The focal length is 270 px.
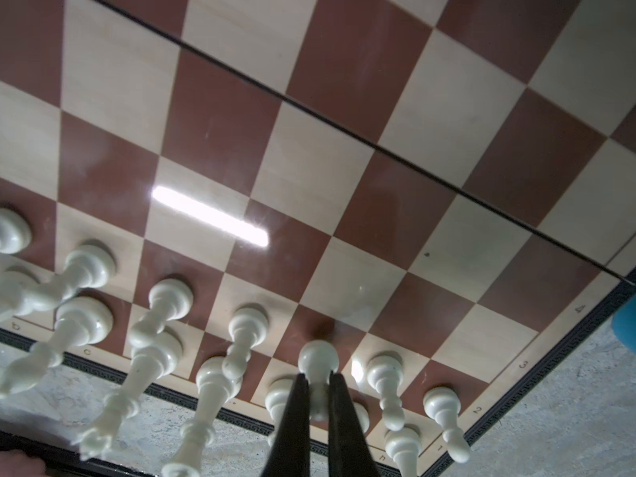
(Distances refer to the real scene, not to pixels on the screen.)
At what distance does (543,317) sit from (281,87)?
0.125 metres

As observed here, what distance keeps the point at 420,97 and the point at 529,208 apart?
0.168ft

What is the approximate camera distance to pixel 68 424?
0.554 feet

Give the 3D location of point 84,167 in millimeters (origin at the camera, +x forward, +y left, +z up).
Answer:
(89, 78, 22)

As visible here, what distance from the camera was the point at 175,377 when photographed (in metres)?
0.127

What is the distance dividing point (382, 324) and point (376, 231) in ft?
0.129

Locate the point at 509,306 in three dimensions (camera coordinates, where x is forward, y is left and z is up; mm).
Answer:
(105, -74, -25)

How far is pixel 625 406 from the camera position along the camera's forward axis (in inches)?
5.81

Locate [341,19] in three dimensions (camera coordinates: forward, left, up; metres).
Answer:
(0.071, -0.006, 0.055)

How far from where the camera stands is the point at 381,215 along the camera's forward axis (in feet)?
0.302

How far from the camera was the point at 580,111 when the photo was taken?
78 millimetres

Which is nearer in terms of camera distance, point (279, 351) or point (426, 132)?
point (426, 132)

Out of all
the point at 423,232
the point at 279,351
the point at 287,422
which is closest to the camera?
the point at 287,422

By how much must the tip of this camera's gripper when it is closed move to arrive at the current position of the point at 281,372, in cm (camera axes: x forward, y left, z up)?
(2.8, 1.6, -0.8)

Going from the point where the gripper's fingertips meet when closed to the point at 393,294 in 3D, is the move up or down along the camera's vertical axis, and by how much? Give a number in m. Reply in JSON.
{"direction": "up", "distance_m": 0.029}

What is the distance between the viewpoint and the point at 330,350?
0.109 metres

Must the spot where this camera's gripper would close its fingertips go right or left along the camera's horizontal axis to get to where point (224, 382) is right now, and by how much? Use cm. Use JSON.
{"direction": "left", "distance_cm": 3.9}

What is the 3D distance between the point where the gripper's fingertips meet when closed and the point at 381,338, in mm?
34

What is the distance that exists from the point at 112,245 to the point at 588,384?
0.767 ft

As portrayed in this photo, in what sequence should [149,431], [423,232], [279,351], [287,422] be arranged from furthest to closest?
[149,431] > [279,351] > [423,232] > [287,422]

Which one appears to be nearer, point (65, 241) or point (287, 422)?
point (287, 422)

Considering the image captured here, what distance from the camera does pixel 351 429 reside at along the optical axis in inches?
2.71

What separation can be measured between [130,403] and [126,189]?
2.78 inches

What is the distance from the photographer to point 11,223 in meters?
0.095

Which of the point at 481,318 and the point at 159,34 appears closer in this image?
the point at 159,34

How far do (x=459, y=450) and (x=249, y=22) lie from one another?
0.507 feet

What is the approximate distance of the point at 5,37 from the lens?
0.248 ft
